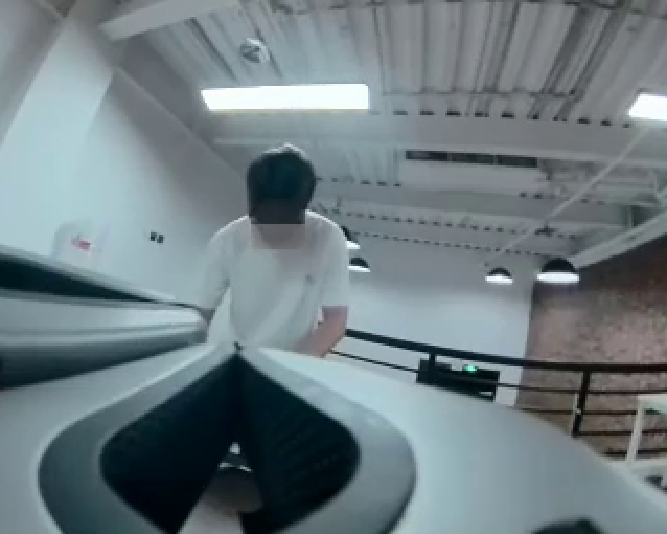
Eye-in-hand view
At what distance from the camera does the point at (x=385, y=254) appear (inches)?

244.8 inches

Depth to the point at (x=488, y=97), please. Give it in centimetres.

248.2 centimetres

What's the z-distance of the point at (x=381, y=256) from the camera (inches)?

245.5 inches

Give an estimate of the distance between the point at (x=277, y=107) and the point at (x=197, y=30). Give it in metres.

1.031 metres

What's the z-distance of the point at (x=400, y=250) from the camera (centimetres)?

614.8 centimetres

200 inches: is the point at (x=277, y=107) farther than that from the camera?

no

